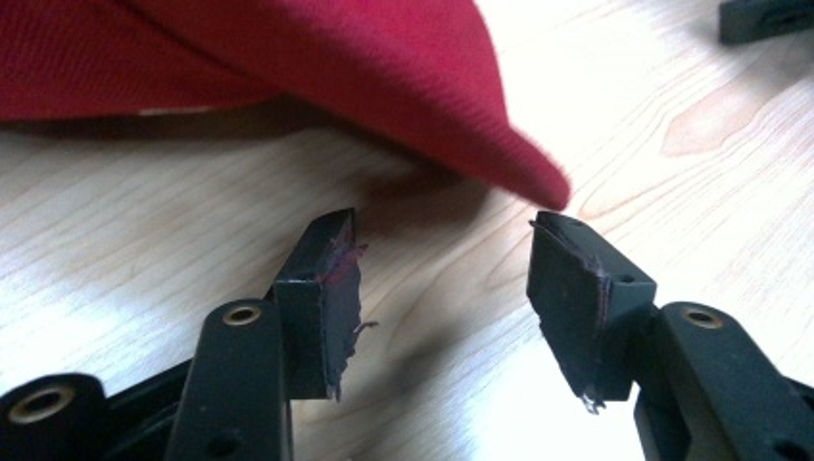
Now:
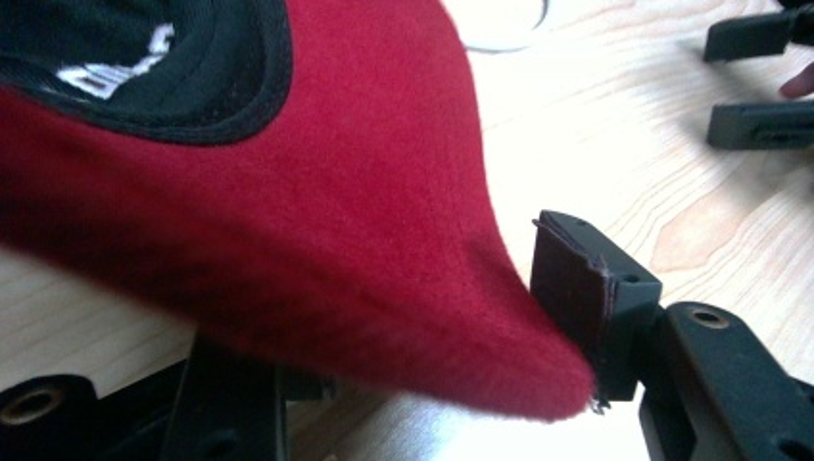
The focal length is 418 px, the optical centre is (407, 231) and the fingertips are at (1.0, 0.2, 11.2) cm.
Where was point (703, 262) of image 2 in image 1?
[717, 145]
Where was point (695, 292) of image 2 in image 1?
[708, 171]
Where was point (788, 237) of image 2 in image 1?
[811, 118]
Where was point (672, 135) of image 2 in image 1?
[682, 40]
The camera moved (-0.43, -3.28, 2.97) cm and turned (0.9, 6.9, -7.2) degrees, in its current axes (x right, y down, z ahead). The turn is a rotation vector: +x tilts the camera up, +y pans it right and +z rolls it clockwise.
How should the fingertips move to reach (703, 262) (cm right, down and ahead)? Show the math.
Same point in image 1: (717, 145)
Lens distortion: small
With the camera's turn undone = (717, 145) rotated by (-0.9, -6.9, 7.2) degrees = (652, 191)
Shift in y = 191 - 262 = -71 px
Pixels from centre = 191 - 231 = -40 px
Depth = (focal length * move down - pixels from centre * move ahead) / shift = (418 * (-3.28) - (-40) * 2.97) / (-71) = (-1371.04 - (-118.8)) / (-71) = -1252.24 / (-71) = 17.6 cm
Right of the camera = (x - centre x) * depth / focal length = (703 - 407) * 17.6 / 418 = 12.5 cm
Down from the camera = (y - centre y) * depth / focal length = (262 - 231) * 17.6 / 418 = 1.3 cm
Offset = (right, down, depth) - fingertips = (12.5, 1.3, 17.6) - (1.0, 0.2, 11.2) = (11.5, 1.1, 6.4) cm
Would the fingertips close on that exact spot? no
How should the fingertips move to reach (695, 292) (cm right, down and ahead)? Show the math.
Same point in image 1: (708, 171)
Lens distortion: small
With the camera's turn undone = (708, 171) rotated by (-0.9, -6.9, 7.2) degrees = (641, 214)
Shift in y = 214 - 292 = -78 px
Pixels from centre = 214 - 231 = -17 px
Depth = (focal length * move down - pixels from centre * move ahead) / shift = (418 * (-3.28) - (-17) * 2.97) / (-78) = (-1371.04 - (-50.49)) / (-78) = -1320.55 / (-78) = 16.9 cm
Right of the camera: about 11.8 cm
Down from the camera: about 2.5 cm
Offset = (right, down, depth) - fingertips = (11.8, 2.5, 16.9) - (1.0, 0.2, 11.2) = (10.8, 2.3, 5.7) cm
Would the fingertips close on that exact spot? no
